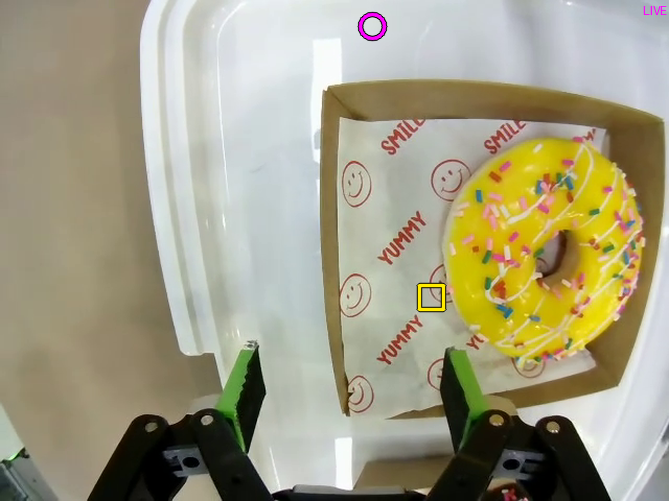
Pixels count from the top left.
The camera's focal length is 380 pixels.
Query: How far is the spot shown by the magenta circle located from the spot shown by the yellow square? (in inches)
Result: 4.5 inches
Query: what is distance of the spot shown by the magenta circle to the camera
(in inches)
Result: 5.0 inches
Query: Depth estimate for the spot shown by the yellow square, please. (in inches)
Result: 6.3 inches
